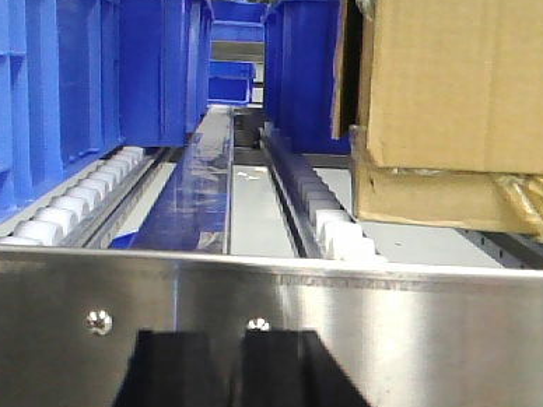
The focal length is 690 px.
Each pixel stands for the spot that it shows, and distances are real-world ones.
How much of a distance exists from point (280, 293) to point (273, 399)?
0.156 meters

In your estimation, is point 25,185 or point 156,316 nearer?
point 156,316

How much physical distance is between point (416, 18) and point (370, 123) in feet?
0.211

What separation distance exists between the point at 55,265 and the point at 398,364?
4.92 inches

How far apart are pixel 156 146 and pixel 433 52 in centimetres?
41.8

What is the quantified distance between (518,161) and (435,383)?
0.204 meters

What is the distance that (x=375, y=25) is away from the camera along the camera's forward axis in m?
0.406

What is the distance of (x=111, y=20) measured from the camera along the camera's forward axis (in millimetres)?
642

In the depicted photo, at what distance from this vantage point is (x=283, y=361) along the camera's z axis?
0.331ft

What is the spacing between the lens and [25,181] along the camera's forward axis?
382mm

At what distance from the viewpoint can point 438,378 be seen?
253mm

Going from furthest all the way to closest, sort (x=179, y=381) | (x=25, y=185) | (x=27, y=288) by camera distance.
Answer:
(x=25, y=185) > (x=27, y=288) > (x=179, y=381)

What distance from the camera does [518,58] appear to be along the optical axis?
1.324 ft

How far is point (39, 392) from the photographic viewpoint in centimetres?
24.1

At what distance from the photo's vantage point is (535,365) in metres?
0.256

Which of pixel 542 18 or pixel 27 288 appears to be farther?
pixel 542 18

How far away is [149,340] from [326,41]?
658 mm

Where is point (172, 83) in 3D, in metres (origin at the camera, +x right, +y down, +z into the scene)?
(-0.106, -0.128, 0.738)

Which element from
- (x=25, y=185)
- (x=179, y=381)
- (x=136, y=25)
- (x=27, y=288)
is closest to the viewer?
(x=179, y=381)

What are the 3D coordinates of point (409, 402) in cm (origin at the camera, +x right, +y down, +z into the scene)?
(4.8, 7.0, 25.2)

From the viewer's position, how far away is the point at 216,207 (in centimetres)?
38.1

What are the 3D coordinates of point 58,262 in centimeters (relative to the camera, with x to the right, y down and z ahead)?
(-7.4, 2.0, 23.6)

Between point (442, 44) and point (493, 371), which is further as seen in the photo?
point (442, 44)
